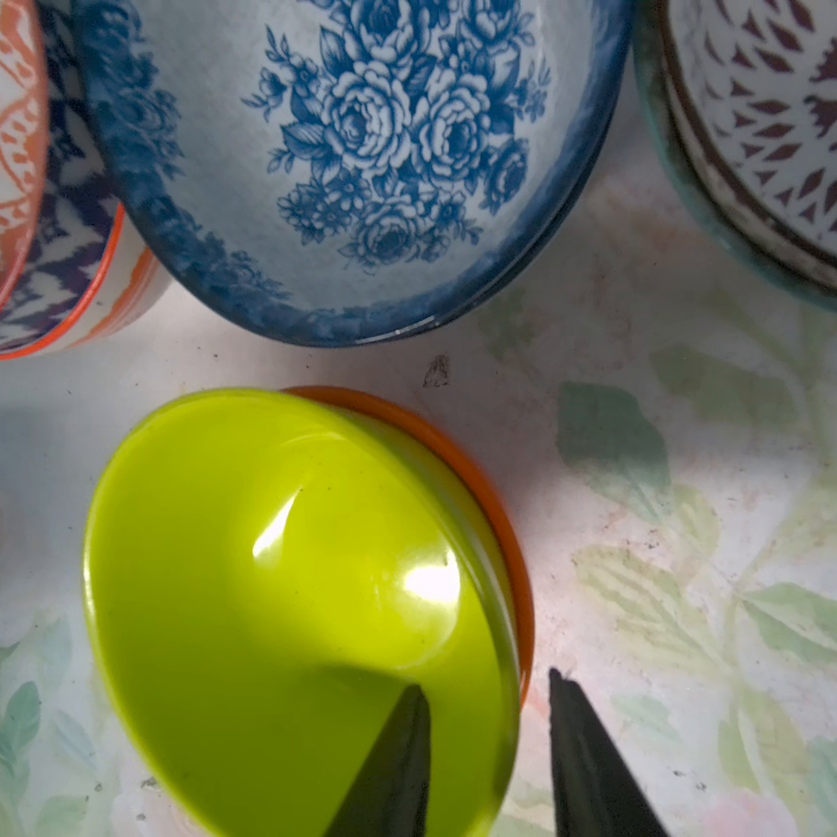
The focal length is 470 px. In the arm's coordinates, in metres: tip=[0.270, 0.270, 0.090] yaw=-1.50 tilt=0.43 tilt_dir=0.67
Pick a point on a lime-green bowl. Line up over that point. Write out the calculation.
Lime-green bowl: pixel (297, 579)
Going straight down, the gripper lands at: (481, 701)
Gap right in the image ≈ -0.065 m
Gap up in the image ≈ 0.005 m
Image right, in the arm's axes = (cos(yaw), sin(yaw)) = (cos(-1.50), sin(-1.50)) = (0.071, -0.997)
Image up, in the arm's axes = (-sin(yaw), cos(yaw)) = (0.997, 0.071)
Move = gap right × image right + gap up × image up = -0.065 × (0.071, -0.997) + 0.005 × (0.997, 0.071) = (0.000, 0.065) m
Target = tip + move = (0.270, 0.270) + (0.000, 0.065) = (0.270, 0.335) m
Length of the move = √(0.000² + 0.065²) = 0.065 m
Lined up before moving (within 0.02 m)? 0.065 ≥ 0.02, so no
